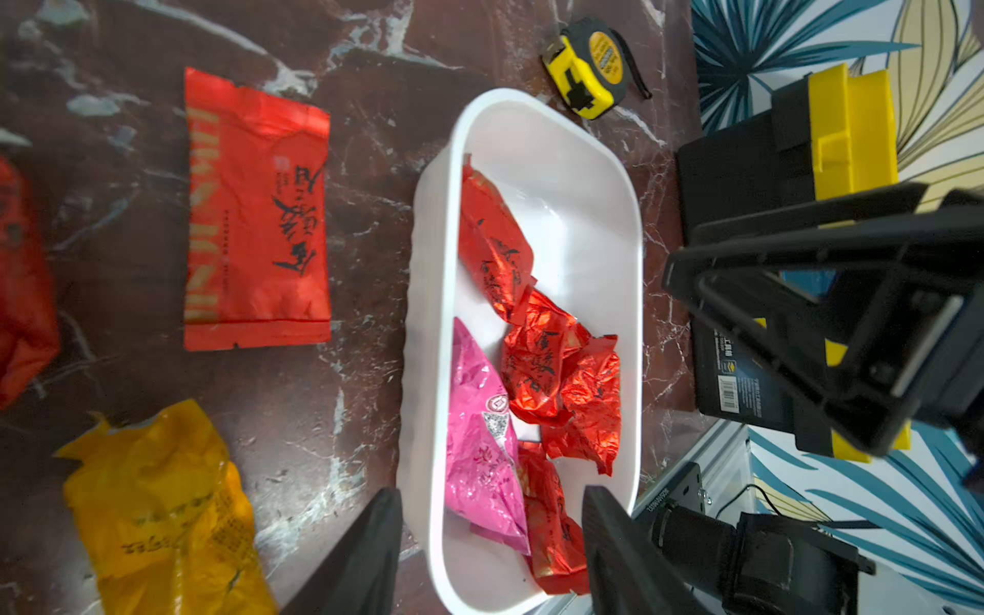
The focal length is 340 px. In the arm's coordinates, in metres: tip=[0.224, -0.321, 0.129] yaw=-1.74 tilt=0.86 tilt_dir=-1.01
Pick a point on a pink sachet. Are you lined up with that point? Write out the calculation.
Pink sachet: at (478, 452)
Going straight down, the gripper lands at: (348, 419)
Offset right in the image ≈ 0.051 m
Offset up in the image ≈ -0.016 m
Image right, in the arm's axes = (cos(yaw), sin(yaw)) = (cos(-1.74), sin(-1.74)) = (-0.168, -0.986)
Image up, in the arm's axes = (-sin(yaw), cos(yaw)) = (0.986, -0.168)
Move = offset right * image right + offset up * image up = 0.051 * (-0.168, -0.986) + (-0.016) * (0.986, -0.168) = (-0.024, -0.048) m
New position = tip + move = (0.224, -0.321) + (-0.024, -0.048) = (0.200, -0.369) m
Length of the move = sqrt((-0.024)^2 + (-0.048)^2) = 0.054 m
Lined up (within 0.02 m)? 0.054 >= 0.02, so no
